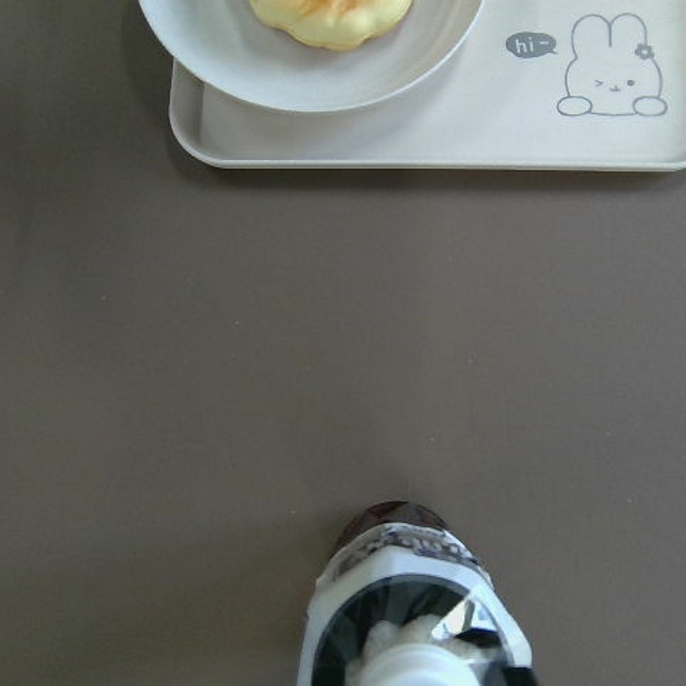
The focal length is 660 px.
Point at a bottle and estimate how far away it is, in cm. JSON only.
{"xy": [408, 610], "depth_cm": 15.6}
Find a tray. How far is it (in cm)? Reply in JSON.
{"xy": [569, 85], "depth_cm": 37.4}
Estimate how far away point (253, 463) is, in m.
0.351
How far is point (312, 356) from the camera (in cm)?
35.8
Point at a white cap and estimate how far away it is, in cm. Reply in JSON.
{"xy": [413, 663], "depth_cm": 13.8}
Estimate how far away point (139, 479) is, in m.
0.352
